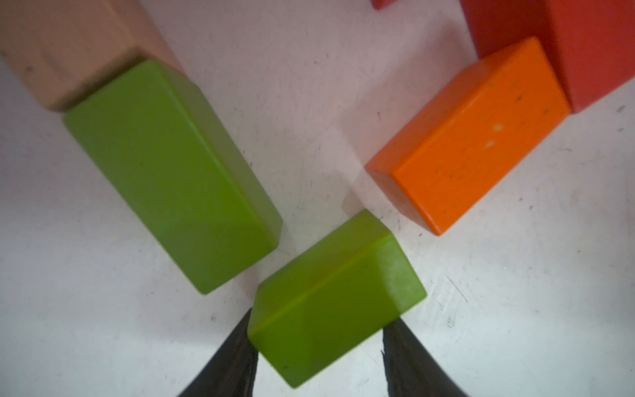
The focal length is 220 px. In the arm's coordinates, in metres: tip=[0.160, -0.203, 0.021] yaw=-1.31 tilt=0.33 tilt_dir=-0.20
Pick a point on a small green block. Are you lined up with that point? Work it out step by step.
Small green block: at (336, 298)
Spot straight below the gripper: (318, 320)
Error right in the image ≈ 0.004 m
Error up in the image ≈ 0.020 m
Image right, in the arm's axes = (cos(yaw), sin(yaw)) = (cos(-1.31), sin(-1.31)) = (0.258, -0.966)
Image up, in the arm's axes = (-sin(yaw), cos(yaw)) = (0.966, 0.258)
Move = error right × image right + error up × image up = 0.004 × (0.258, -0.966) + 0.020 × (0.966, 0.258) = (0.020, 0.001) m
New position = tip + move = (0.160, -0.203) + (0.020, 0.001) = (0.180, -0.202) m
Length of the move = √(0.020² + 0.001²) = 0.02002 m
Lined up (within 0.02 m)? 0.02002 ≥ 0.02, so no
